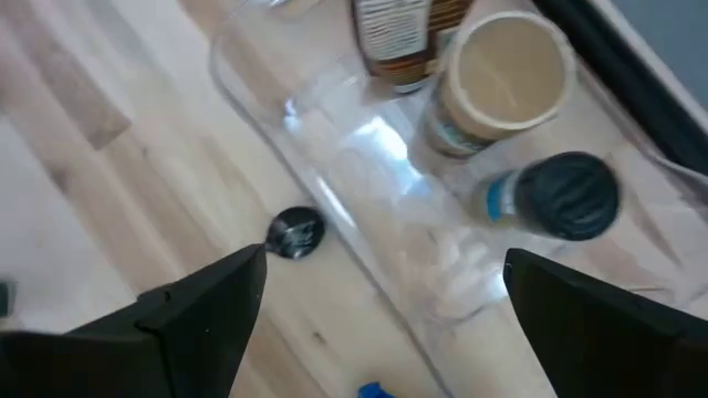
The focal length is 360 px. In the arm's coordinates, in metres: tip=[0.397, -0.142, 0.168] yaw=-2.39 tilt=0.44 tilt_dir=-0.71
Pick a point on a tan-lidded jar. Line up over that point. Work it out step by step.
Tan-lidded jar: pixel (500, 75)
Where the gripper would land: (378, 242)
Offset right in the picture ≈ 0.057 m
Offset up in the picture ≈ 0.084 m
Picture right, in the arm's axes = (cos(yaw), sin(yaw)) = (cos(-2.39), sin(-2.39)) = (-0.731, -0.683)
Picture up, in the arm's axes = (-sin(yaw), cos(yaw)) = (0.683, -0.731)
Move = offset right * picture right + offset up * picture up = 0.057 * (-0.731, -0.683) + 0.084 * (0.683, -0.731) = (0.016, -0.100) m
New position = tip + move = (0.397, -0.142) + (0.016, -0.100) = (0.413, -0.242) m
Length of the move = sqrt(0.016^2 + (-0.100)^2) = 0.101 m
Lined up before moving (within 0.02 m)? 0.101 >= 0.02, so no
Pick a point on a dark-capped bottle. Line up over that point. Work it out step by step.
Dark-capped bottle: pixel (566, 198)
Where the gripper would land: (378, 242)
Offset right in the picture ≈ 0.090 m
Offset up in the picture ≈ 0.026 m
Picture right, in the arm's axes = (cos(yaw), sin(yaw)) = (cos(-2.39), sin(-2.39)) = (-0.731, -0.683)
Picture up, in the arm's axes = (-sin(yaw), cos(yaw)) = (0.683, -0.731)
Move = offset right * picture right + offset up * picture up = 0.090 * (-0.731, -0.683) + 0.026 * (0.683, -0.731) = (-0.048, -0.080) m
New position = tip + move = (0.397, -0.142) + (-0.048, -0.080) = (0.349, -0.222) m
Length of the move = sqrt((-0.048)^2 + (-0.080)^2) = 0.093 m
Lined up before moving (within 0.02 m)? 0.093 >= 0.02, so no
